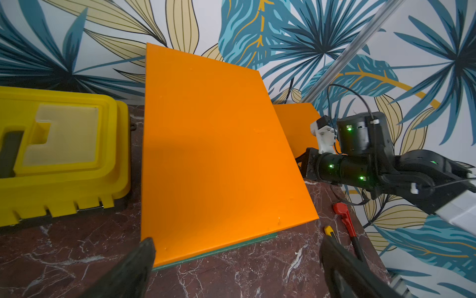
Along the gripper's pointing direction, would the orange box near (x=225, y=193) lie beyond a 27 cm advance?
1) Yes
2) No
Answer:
2) No
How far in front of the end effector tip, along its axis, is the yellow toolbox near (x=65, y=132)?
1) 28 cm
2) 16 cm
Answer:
2) 16 cm
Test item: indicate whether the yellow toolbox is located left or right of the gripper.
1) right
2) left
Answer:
2) left
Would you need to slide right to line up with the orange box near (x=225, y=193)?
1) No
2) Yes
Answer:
1) No
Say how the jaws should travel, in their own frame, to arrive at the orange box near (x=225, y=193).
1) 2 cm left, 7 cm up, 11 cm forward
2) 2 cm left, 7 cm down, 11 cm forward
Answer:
2) 2 cm left, 7 cm down, 11 cm forward
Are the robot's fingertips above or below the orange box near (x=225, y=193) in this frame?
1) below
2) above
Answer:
1) below
